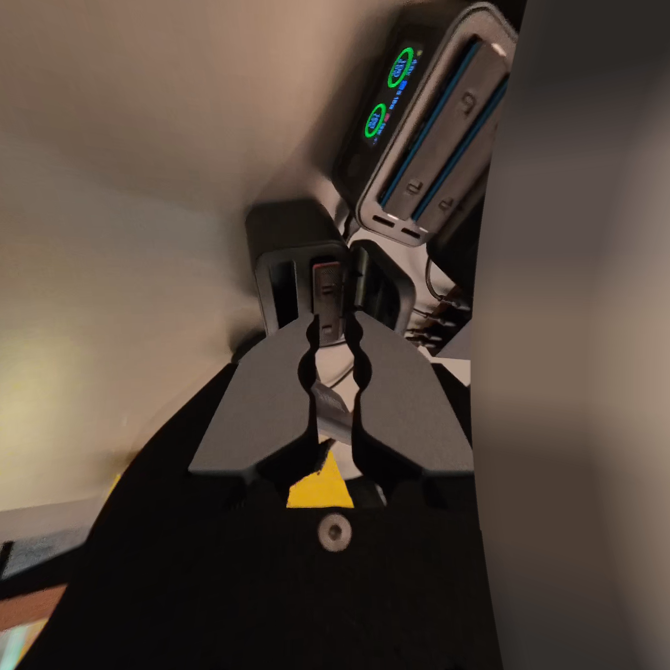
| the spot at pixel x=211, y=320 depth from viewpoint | 20.7 cm |
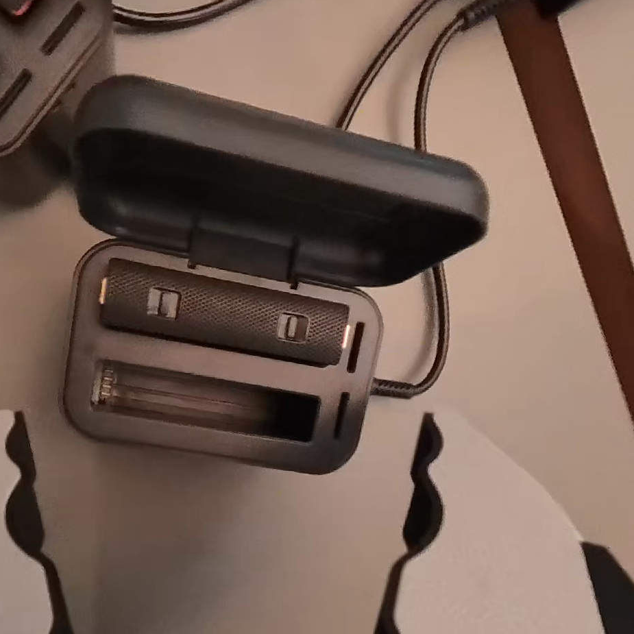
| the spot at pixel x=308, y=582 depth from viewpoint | 18.8 cm |
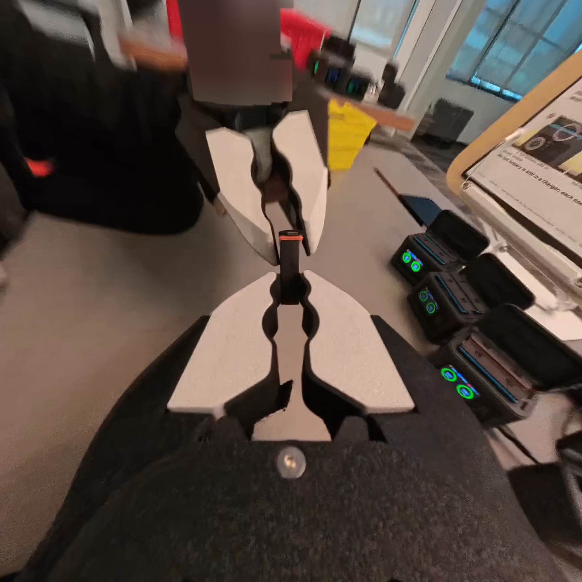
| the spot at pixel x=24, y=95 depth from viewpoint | 23.4 cm |
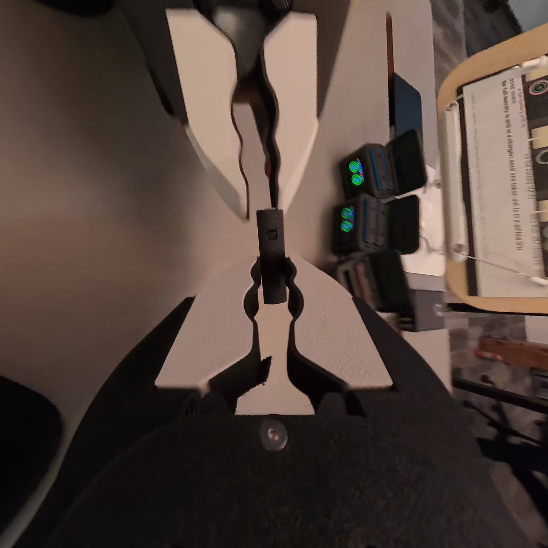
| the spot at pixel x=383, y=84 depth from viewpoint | 41.9 cm |
